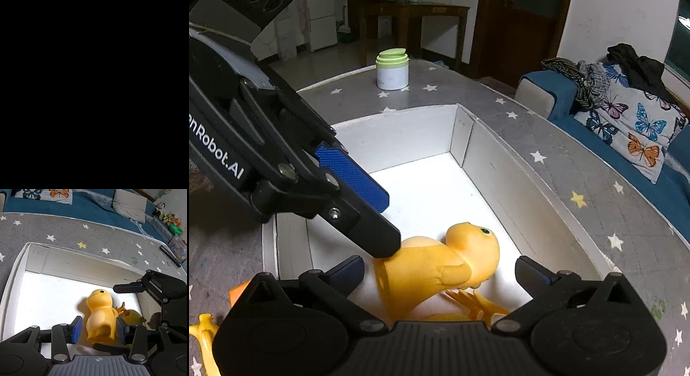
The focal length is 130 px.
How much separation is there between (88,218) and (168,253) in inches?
32.23

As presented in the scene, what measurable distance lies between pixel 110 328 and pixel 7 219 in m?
0.370

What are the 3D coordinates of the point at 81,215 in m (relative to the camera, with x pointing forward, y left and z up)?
(1.124, 0.121, 0.619)

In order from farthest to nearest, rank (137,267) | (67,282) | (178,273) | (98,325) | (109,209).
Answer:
(109,209) → (178,273) → (137,267) → (67,282) → (98,325)

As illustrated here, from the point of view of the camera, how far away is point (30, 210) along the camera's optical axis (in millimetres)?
869

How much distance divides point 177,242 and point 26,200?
2.048 m

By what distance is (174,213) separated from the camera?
1.845 metres

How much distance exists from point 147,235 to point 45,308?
1745 mm

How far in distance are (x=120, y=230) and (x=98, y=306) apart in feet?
1.382

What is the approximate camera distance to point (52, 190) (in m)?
1.029

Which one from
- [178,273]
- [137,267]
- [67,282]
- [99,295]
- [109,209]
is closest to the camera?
[99,295]

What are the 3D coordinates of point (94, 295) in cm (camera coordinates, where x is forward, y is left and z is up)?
(20.7, -0.2, -2.0)

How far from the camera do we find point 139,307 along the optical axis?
305 mm

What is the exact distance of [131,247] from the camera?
46.6cm

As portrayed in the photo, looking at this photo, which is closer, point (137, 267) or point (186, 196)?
point (137, 267)

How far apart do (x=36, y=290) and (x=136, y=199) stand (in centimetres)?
200.1

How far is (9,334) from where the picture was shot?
0.398 ft

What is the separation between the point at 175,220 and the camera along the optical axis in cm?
182.1

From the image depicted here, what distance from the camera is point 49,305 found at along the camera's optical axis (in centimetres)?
20.8

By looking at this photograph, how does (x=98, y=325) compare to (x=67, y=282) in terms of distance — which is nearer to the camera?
(x=98, y=325)

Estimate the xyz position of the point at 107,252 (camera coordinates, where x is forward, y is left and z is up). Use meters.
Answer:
(0.376, -0.041, 0.088)

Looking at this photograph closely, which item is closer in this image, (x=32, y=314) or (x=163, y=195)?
(x=32, y=314)

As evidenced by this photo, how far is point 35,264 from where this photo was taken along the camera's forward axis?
8.24 inches
